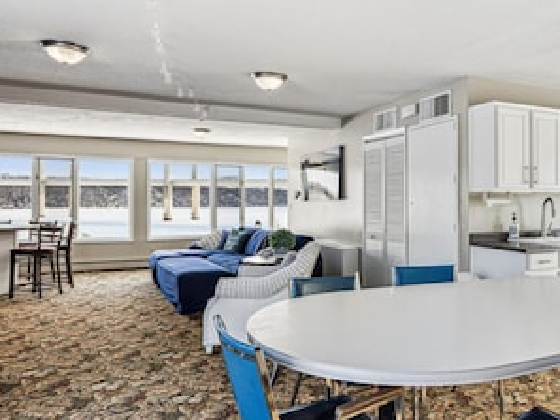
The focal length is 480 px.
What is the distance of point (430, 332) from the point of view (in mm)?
1703

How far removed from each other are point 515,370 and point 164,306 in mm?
5370

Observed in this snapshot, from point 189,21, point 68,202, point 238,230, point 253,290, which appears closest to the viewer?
point 189,21

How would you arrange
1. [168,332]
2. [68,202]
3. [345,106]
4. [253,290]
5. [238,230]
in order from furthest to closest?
[68,202] > [238,230] > [345,106] > [168,332] > [253,290]

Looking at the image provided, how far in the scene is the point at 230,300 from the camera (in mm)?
3971

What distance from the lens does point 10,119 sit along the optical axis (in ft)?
25.2

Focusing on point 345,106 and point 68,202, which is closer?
point 345,106

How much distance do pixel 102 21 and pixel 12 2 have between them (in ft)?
1.63

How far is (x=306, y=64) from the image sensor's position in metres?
4.31

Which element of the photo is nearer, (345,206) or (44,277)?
(345,206)

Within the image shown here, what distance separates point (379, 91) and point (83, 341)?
12.7 ft

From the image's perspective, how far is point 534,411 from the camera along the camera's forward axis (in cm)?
177

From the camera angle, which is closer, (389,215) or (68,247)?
(389,215)

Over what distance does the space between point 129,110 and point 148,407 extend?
357 cm

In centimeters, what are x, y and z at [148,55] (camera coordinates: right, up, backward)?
(-106, 131, -426)

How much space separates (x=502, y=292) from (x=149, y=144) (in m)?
8.36

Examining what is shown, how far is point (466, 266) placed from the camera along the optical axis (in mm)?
4439

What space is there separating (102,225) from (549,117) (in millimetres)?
8084

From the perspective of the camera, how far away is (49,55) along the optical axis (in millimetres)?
4191

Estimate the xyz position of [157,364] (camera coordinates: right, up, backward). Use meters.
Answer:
(-0.92, -1.23, -4.04)

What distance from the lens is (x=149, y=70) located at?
4.76m

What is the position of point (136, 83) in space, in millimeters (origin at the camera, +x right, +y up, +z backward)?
(-1434, 1330, -5337)

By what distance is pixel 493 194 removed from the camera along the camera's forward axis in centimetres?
452
